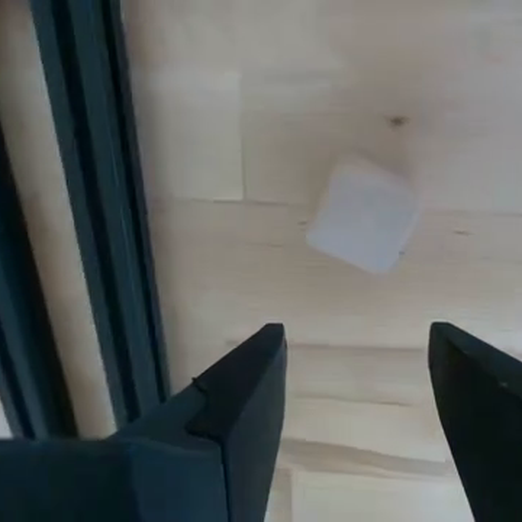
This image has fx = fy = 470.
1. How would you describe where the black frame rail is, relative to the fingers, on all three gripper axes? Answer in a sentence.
The move is 9.4 cm to the left, 1.1 cm up and 7.7 cm forward.
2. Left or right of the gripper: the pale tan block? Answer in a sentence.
For the pale tan block, it's right.
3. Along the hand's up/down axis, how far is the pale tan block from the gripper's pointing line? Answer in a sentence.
Move 1.1 cm up.
